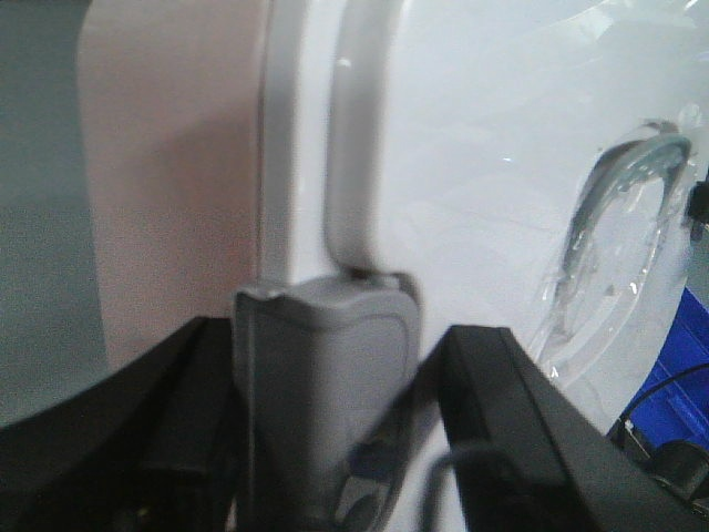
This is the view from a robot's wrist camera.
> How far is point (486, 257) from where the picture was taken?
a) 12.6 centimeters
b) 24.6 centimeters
a
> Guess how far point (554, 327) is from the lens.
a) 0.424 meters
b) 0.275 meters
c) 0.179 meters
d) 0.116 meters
c
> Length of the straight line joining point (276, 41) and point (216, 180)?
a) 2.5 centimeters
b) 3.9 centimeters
a
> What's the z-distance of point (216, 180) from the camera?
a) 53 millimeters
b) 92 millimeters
b
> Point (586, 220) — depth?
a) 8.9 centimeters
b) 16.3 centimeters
b
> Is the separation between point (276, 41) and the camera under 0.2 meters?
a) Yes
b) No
a
